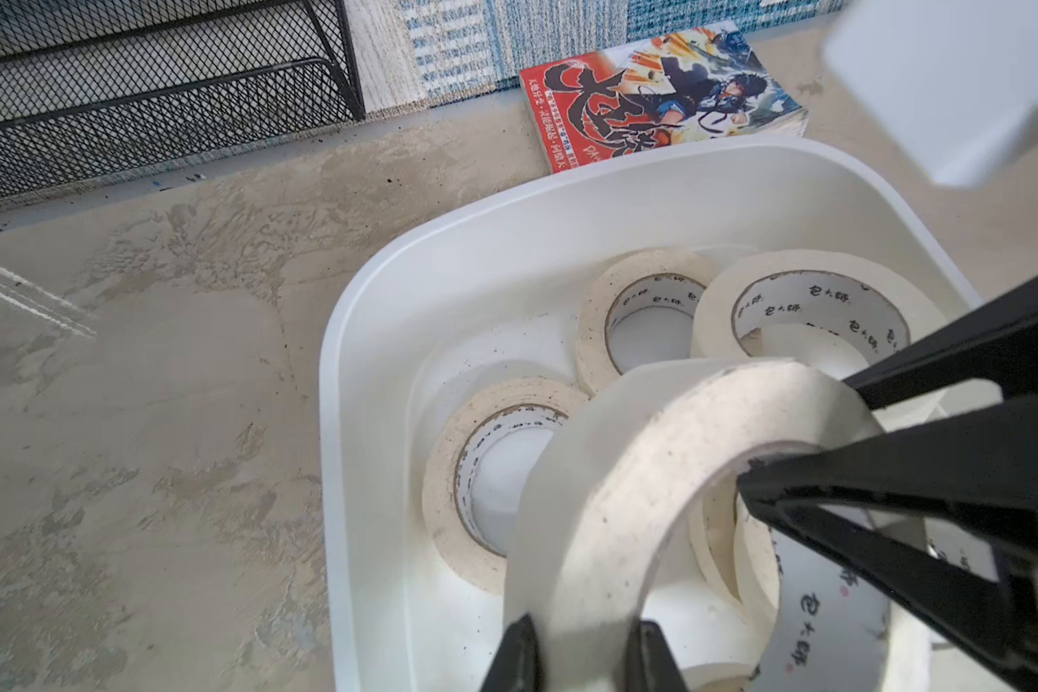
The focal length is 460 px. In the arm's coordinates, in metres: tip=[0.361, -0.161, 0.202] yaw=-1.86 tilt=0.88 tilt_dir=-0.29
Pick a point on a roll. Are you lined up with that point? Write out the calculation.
Roll: at (664, 277)
Where the gripper would land if lowered straight down: (588, 645)
Offset right in the picture ~ 0.050 m
Offset up in the picture ~ 0.188 m
Picture right, in the arm's axes = (cos(yaw), sin(yaw)) = (cos(-1.86), sin(-1.86)) = (-0.285, -0.958)
Picture up, in the arm's axes = (-sin(yaw), cos(yaw)) = (0.958, -0.285)
Move = offset right * picture right + offset up * picture up = 0.050 * (-0.285, -0.958) + 0.188 * (0.958, -0.285) = (0.166, -0.101) m
Target = tip + move = (0.361, -0.161) + (0.166, -0.101) = (0.527, -0.262) m
Length of the move = sqrt(0.166**2 + (-0.101)**2) = 0.194 m
Lined up (within 0.02 m)? 0.194 >= 0.02, so no
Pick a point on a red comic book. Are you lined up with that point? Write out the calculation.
Red comic book: at (673, 88)
Where the gripper would land if lowered straight down: (588, 645)
Offset right in the picture ~ 0.072 m
Offset up in the picture ~ 0.369 m
Picture right, in the arm's axes = (cos(yaw), sin(yaw)) = (cos(-1.86), sin(-1.86)) = (-0.285, -0.958)
Picture up, in the arm's axes = (-sin(yaw), cos(yaw)) = (0.958, -0.285)
Move = offset right * picture right + offset up * picture up = 0.072 * (-0.285, -0.958) + 0.369 * (0.958, -0.285) = (0.333, -0.174) m
Target = tip + move = (0.361, -0.161) + (0.333, -0.174) = (0.694, -0.335) m
Length of the move = sqrt(0.333**2 + (-0.174)**2) = 0.376 m
Lined up (within 0.02 m)? 0.376 >= 0.02, so no
